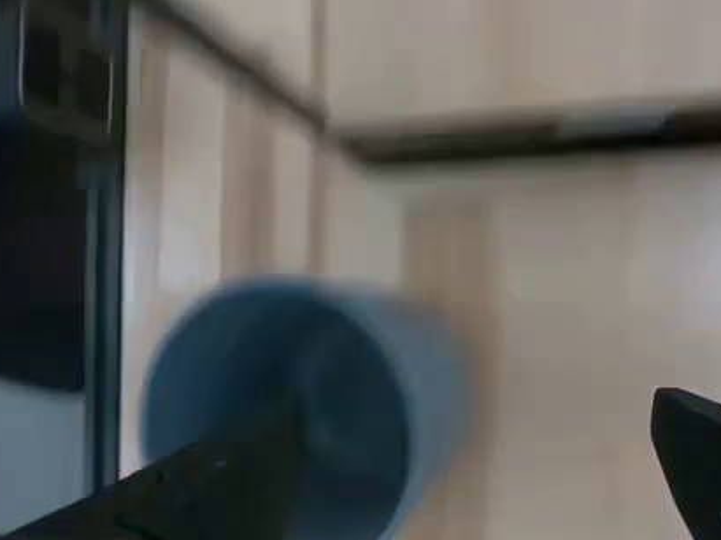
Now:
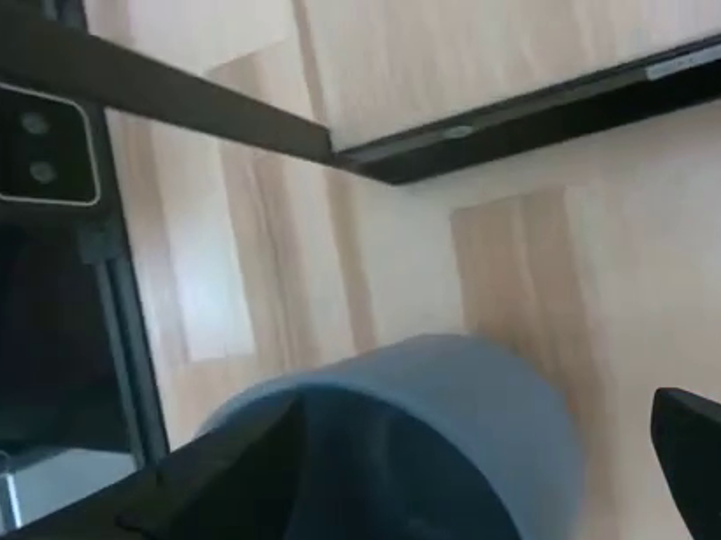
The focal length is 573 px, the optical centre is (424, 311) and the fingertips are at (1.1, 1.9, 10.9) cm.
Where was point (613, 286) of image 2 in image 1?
[516, 282]
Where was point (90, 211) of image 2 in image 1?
[97, 139]
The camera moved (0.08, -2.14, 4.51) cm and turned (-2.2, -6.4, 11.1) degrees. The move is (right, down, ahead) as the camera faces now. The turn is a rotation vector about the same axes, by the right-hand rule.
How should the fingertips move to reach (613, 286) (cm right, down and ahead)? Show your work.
In image 1: (516, 282)
Lens distortion: small
With the camera's turn undone = (516, 282) rotated by (2.2, 6.4, -11.1) degrees = (573, 235)
Disparity in y = 235 - 286 = -51 px
Pixels from centre = 235 - 311 = -76 px
Depth = (focal length * move down - pixels from centre * move ahead) / disparity = (573 * (-2.14) - (-76) * 4.51) / (-51) = (-1226.22 - (-342.76)) / (-51) = -883.46 / (-51) = 17.3 cm
Right of the camera = (x - centre x) * depth / focal length = (613 - 424) * 17.3 / 573 = 5.7 cm
Down from the camera = (y - centre y) * depth / focal length = (286 - 311) * 17.3 / 573 = -0.8 cm
Offset = (right, down, depth) - fingertips = (5.7, -0.8, 17.3) - (1.1, 1.9, 10.9) = (4.6, -2.7, 6.4) cm
Between the fingers? no
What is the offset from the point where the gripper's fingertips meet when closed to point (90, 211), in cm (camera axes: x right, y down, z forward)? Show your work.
In image 1: (97, 139)
Lens distortion: small
With the camera's turn undone = (97, 139) rotated by (2.2, 6.4, -11.1) degrees = (147, 183)
Disparity in x = 147 - 90 = 57 px
Pixels from centre = 147 - 424 = -277 px
Depth = (focal length * move right - pixels from centre * move ahead) / disparity = (573 * 0.08 - (-277) * 4.51) / 57 = (45.84 - (-1249.27)) / 57 = 1295.11 / 57 = 22.7 cm
Right of the camera ~ -13.4 cm
Down from the camera ~ -4.0 cm
Offset = (right, down, depth) - fingertips = (-13.4, -4.0, 22.7) - (1.1, 1.9, 10.9) = (-14.5, -5.9, 11.8) cm
Between the fingers? no
